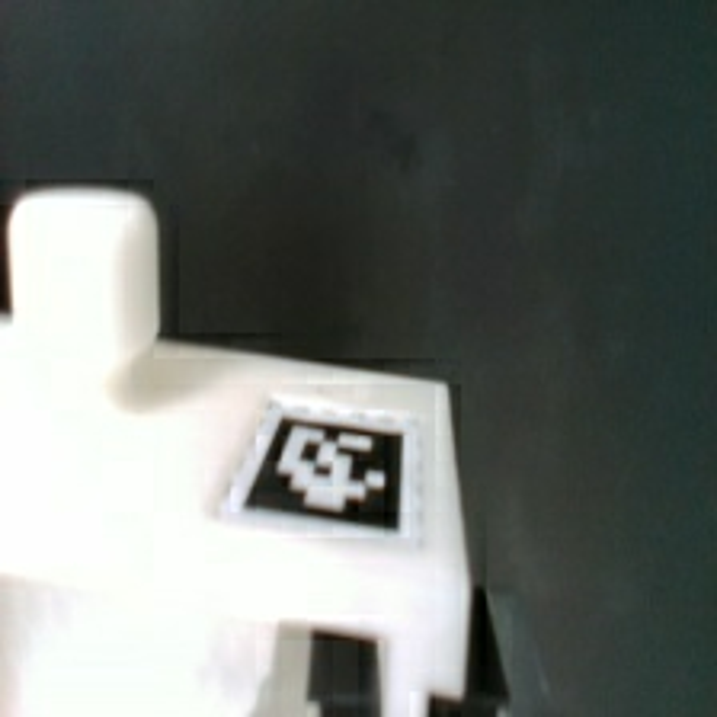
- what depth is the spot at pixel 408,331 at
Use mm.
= 139
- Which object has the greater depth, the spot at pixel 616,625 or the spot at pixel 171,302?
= spot at pixel 616,625
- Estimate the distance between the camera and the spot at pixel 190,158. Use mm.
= 126
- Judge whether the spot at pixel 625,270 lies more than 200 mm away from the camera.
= No.
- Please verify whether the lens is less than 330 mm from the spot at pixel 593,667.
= Yes.
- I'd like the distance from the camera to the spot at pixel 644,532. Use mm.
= 156
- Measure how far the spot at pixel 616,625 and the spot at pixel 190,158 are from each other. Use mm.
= 149
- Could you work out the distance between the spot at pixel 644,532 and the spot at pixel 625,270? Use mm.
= 49
